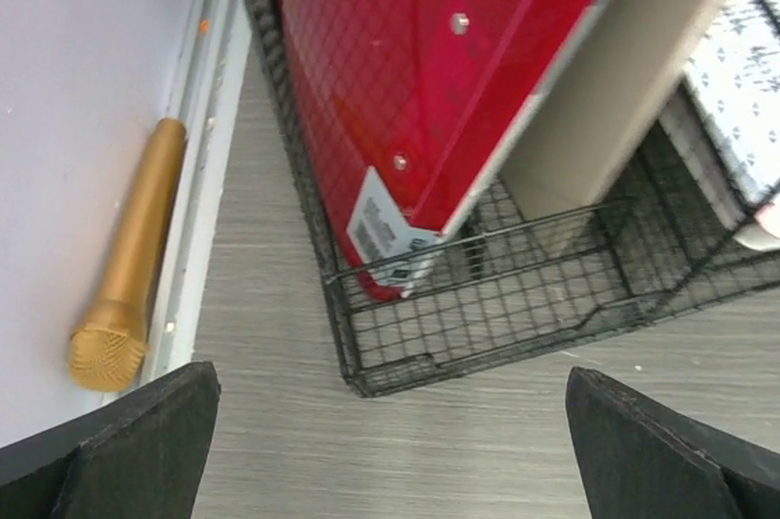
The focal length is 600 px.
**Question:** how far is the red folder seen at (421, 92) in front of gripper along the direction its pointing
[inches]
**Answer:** 6.5 inches

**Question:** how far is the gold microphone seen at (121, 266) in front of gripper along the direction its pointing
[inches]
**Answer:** 8.3 inches

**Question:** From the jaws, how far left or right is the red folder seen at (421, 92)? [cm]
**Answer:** 1.4 centimeters to the right

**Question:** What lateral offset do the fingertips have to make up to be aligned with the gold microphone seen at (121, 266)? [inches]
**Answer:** 7.6 inches to the left

